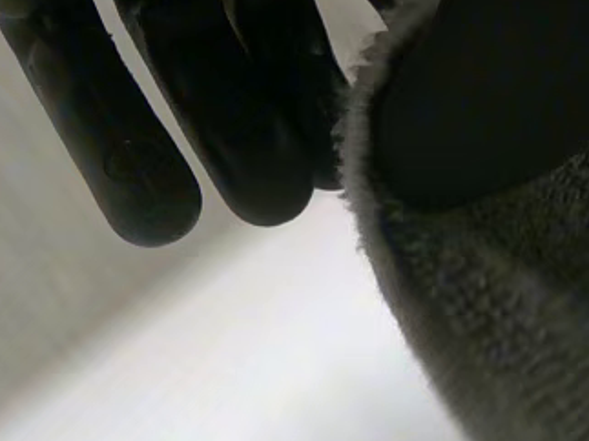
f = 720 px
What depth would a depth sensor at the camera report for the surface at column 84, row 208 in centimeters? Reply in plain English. It's roughly 61.9 cm from the lens.
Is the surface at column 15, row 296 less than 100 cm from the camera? yes
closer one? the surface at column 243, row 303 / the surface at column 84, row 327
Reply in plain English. The surface at column 243, row 303 is closest.
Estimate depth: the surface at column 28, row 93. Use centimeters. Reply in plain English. I'd say 58.8 cm.
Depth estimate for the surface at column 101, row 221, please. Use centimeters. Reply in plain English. 62.5 cm or so.
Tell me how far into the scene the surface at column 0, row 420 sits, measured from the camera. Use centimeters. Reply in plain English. Depth: 59.6 cm.
